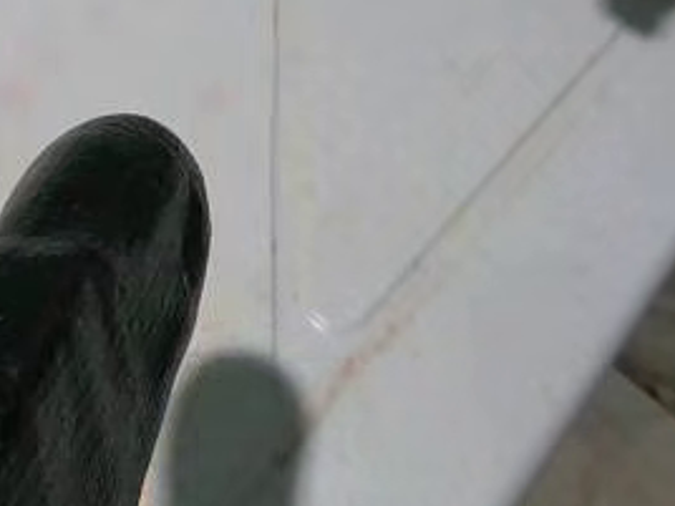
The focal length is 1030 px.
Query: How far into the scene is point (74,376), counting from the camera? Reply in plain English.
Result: Point (74,376) appears at a camera distance of 7.3 cm.
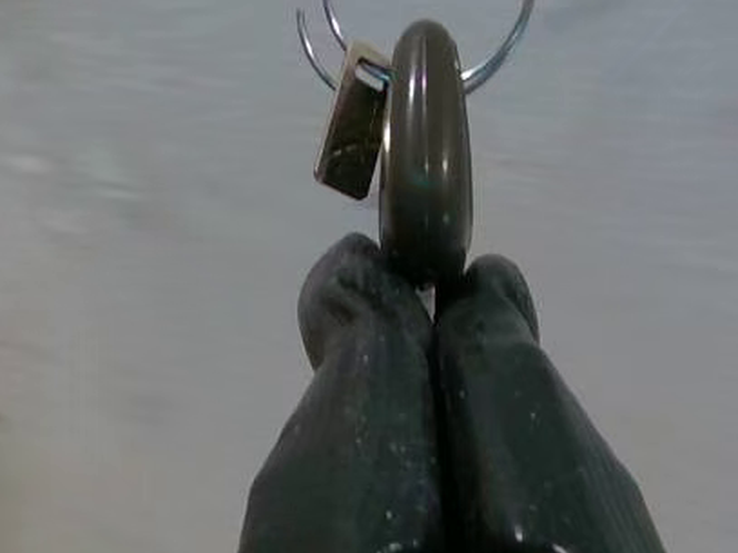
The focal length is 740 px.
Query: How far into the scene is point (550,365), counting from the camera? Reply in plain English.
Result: Point (550,365) appears at a camera distance of 7.4 cm.
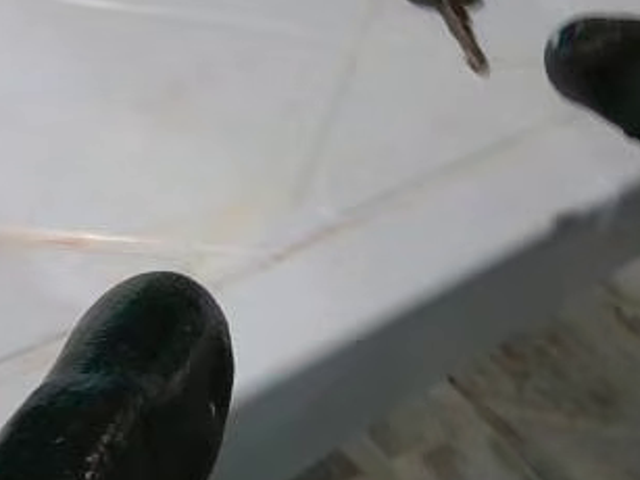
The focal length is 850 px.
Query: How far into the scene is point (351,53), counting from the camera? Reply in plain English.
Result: Point (351,53) appears at a camera distance of 30.9 cm.
